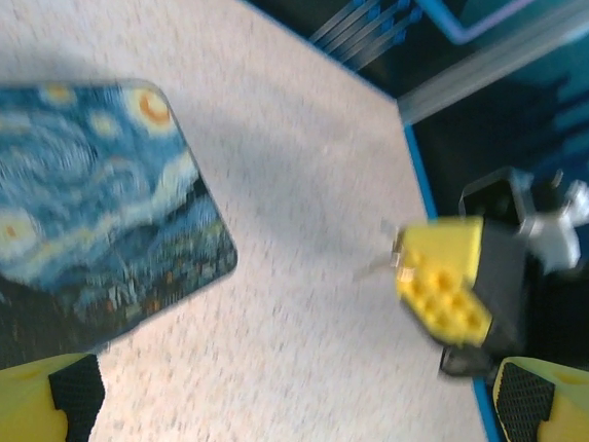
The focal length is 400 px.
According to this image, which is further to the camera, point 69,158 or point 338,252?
point 338,252

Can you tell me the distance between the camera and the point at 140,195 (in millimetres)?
216

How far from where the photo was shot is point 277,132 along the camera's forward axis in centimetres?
45.8

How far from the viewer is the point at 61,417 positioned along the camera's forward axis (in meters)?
0.078

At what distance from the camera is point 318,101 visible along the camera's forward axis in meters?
0.550

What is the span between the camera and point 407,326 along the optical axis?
1.712ft

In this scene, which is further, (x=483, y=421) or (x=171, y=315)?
(x=483, y=421)

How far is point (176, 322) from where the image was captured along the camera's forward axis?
0.288 metres

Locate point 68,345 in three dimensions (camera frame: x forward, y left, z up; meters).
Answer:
(0.167, 0.096, -0.053)

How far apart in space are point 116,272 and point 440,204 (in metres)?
0.664

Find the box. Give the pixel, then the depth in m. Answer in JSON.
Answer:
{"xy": [74, 209], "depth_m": 0.188}

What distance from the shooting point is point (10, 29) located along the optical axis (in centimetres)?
27.3

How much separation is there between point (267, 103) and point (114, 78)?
183 mm

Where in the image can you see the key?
[377,265]

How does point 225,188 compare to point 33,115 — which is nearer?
point 33,115

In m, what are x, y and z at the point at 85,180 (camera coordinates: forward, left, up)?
(0.197, 0.103, 0.020)

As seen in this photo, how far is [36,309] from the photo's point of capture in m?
0.163

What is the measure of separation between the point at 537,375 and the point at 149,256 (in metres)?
0.180

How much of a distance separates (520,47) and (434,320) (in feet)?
2.098
